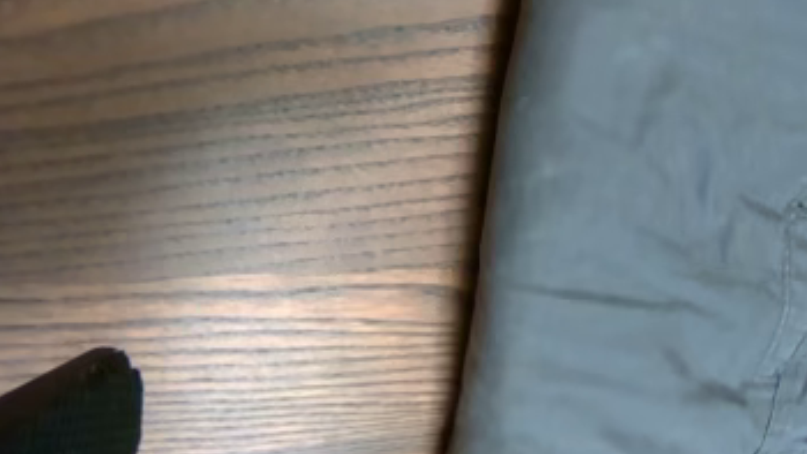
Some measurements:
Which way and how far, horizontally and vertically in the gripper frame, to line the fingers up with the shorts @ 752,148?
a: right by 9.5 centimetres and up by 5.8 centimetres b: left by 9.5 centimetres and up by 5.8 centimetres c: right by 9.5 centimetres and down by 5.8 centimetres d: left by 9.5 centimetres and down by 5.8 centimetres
c
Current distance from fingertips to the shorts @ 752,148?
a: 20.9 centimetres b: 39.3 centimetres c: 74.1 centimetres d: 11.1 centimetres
a
